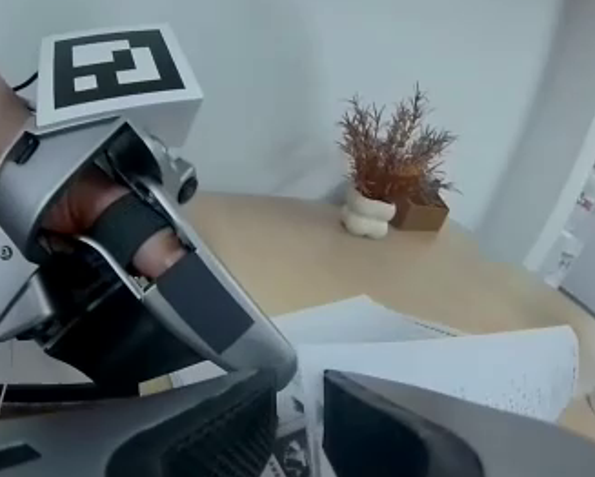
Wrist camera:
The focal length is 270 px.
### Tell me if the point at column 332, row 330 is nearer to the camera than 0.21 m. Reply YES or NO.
NO

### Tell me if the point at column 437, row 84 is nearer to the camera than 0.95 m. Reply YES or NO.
YES

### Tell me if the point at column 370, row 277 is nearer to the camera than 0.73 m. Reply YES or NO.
YES

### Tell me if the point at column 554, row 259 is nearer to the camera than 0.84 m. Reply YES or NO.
NO

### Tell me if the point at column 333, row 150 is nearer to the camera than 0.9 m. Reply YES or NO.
YES

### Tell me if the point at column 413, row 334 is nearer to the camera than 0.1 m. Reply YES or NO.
NO

